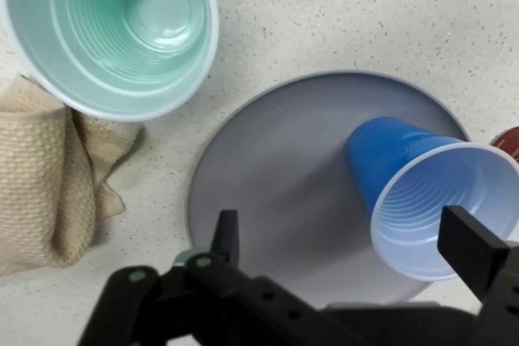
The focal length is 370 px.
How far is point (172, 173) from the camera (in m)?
0.328
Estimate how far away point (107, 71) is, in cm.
21.4
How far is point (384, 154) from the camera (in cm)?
23.9
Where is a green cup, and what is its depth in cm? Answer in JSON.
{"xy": [118, 53], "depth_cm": 23.7}
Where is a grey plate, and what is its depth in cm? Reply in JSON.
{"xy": [273, 173], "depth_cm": 33.0}
